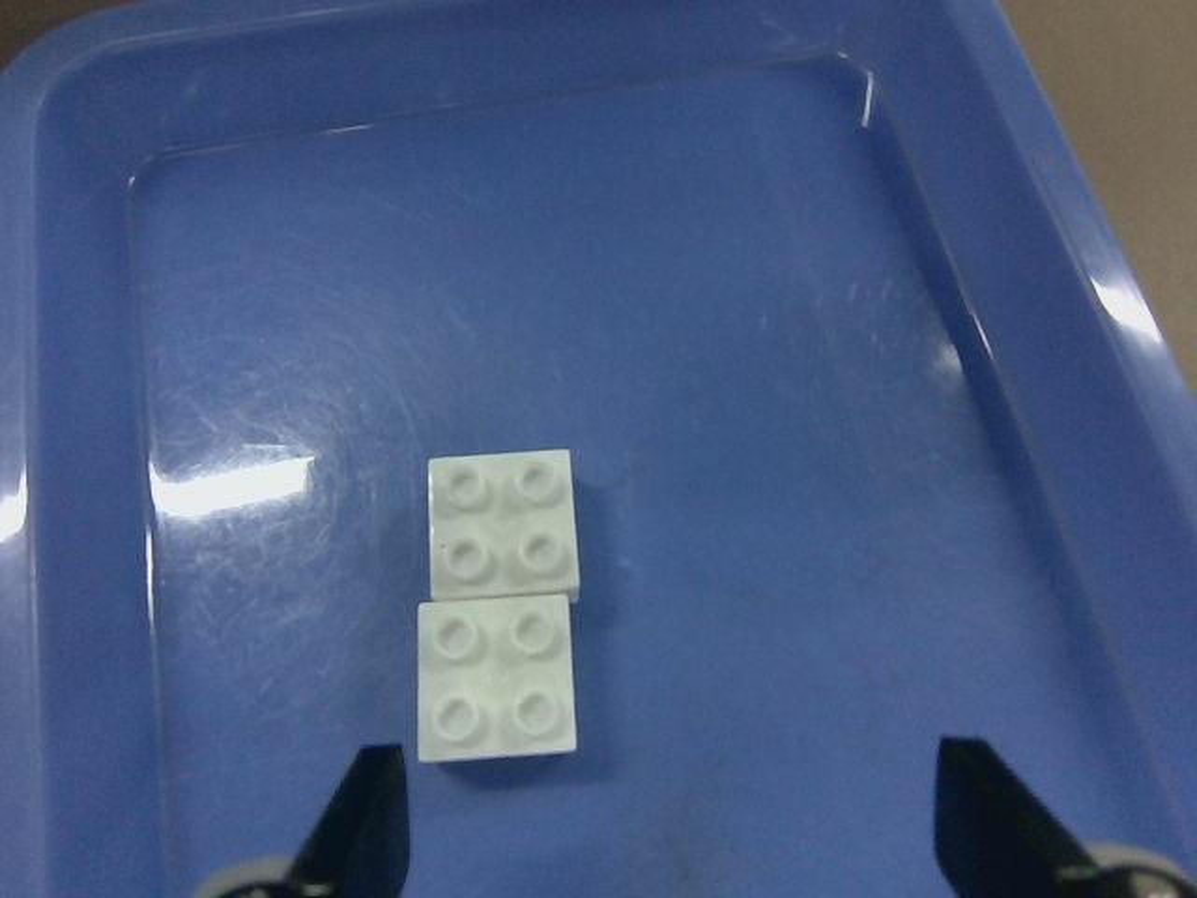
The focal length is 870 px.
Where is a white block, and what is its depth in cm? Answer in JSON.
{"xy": [496, 655], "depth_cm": 18.1}
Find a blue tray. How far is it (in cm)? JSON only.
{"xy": [778, 257], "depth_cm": 23.9}
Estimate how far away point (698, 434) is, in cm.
22.0
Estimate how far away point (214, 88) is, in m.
0.23
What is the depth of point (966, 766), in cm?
13.4
